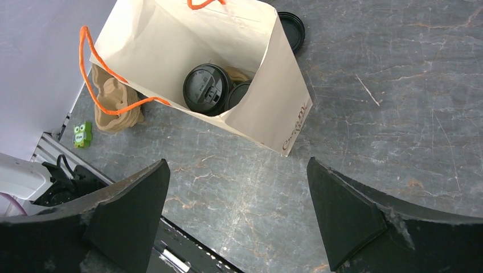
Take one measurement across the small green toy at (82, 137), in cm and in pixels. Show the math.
Real size ≈ 6.9 cm
Opposite edges: (82, 123), (82, 148)
Apparent size = 148 - 123 = 25 px
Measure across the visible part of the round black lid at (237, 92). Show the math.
Real size ≈ 5.8 cm
Opposite edges: (225, 109), (247, 80)
Apparent size = √((247 - 225)² + (109 - 80)²) = 36 px
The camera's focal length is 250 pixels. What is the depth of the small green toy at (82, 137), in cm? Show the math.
Distance = focal length × real size / apparent size = 250 × 6.9 / 25 = 69.0 cm
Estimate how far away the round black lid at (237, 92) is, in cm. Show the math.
Distance = focal length × real size / apparent size = 250 × 5.8 / 36 = 40.3 cm
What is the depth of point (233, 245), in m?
0.47
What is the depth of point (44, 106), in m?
0.74
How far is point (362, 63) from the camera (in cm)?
43.8
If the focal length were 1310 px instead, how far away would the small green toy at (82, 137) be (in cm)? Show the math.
Distance = focal length × real size / apparent size = 1310 × 6.9 / 25 = 361.6 cm
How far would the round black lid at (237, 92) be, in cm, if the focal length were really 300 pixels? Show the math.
Distance = focal length × real size / apparent size = 300 × 5.8 / 36 = 48.3 cm
